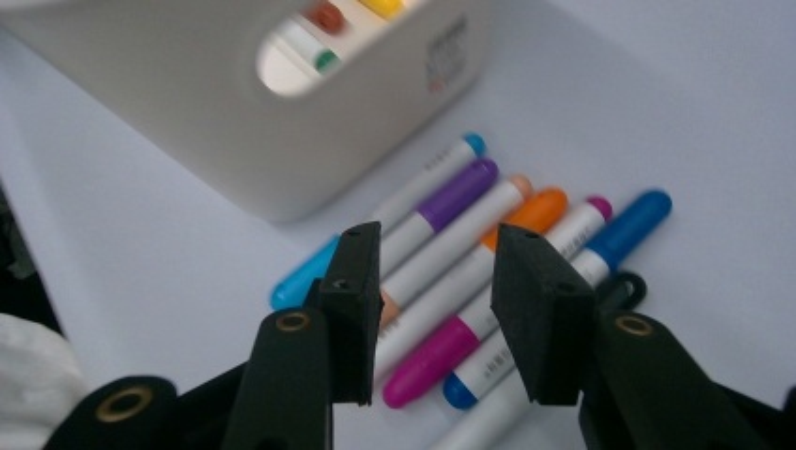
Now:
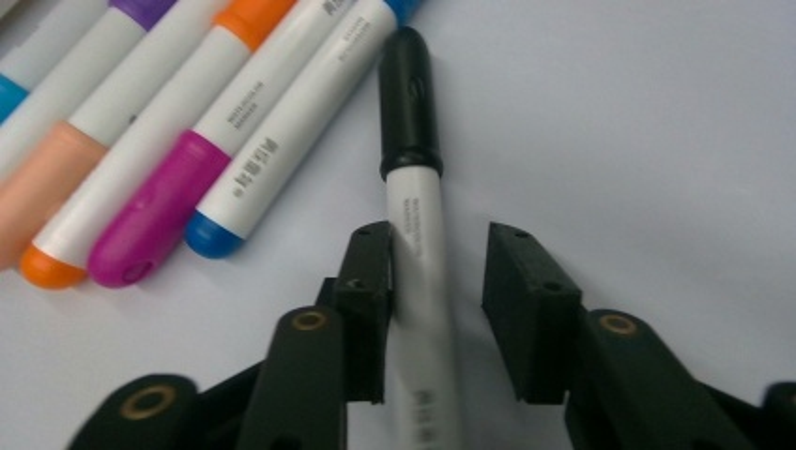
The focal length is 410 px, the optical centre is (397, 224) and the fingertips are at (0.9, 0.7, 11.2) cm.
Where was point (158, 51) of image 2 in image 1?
[441, 251]
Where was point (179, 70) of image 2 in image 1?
[451, 266]
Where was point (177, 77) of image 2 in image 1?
[451, 274]
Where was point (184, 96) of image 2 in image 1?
[454, 289]
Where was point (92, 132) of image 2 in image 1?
[393, 297]
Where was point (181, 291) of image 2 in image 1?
[426, 420]
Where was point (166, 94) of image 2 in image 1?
[443, 285]
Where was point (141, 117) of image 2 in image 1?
[424, 295]
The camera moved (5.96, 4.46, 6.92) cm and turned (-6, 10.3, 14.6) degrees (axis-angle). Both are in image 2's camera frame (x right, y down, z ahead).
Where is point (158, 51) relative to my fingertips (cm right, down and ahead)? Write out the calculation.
Match in image 1: (441, 251)
Lens distortion: small
Without the rotation = (441, 251) rotated by (6, -10.3, -14.6) degrees = (368, 206)
Shift in x = 368 - 158 = 210 px
Pixels from centre = 368 - 397 = -29 px
Depth = (focal length * move right - pixels from centre * move ahead) / shift = (410 * 5.96 - (-29) * 6.92) / 210 = (2443.6 - (-200.68)) / 210 = 2644.28 / 210 = 12.6 cm
Right of the camera = (x - centre x) * depth / focal length = (158 - 397) * 12.6 / 410 = -7.3 cm
Down from the camera = (y - centre y) * depth / focal length = (51 - 224) * 12.6 / 410 = -5.3 cm
Offset = (right, down, depth) - fingertips = (-7.3, -5.3, 12.6) - (0.9, 0.7, 11.2) = (-8.2, -6.0, 1.4) cm
Would closing now pinch that exact spot? no
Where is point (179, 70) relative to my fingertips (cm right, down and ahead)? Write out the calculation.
Match in image 1: (451, 266)
Lens distortion: small
Without the rotation = (451, 266) rotated by (6, -10.3, -14.6) degrees = (381, 218)
Shift in x = 381 - 179 = 202 px
Pixels from centre = 381 - 397 = -16 px
Depth = (focal length * move right - pixels from centre * move ahead) / shift = (410 * 5.96 - (-16) * 6.92) / 202 = (2443.6 - (-110.72)) / 202 = 2554.32 / 202 = 12.6 cm
Right of the camera = (x - centre x) * depth / focal length = (179 - 397) * 12.6 / 410 = -6.7 cm
Down from the camera = (y - centre y) * depth / focal length = (70 - 224) * 12.6 / 410 = -4.7 cm
Offset = (right, down, depth) - fingertips = (-6.7, -4.7, 12.6) - (0.9, 0.7, 11.2) = (-7.6, -5.4, 1.4) cm
Would closing now pinch that exact spot? no
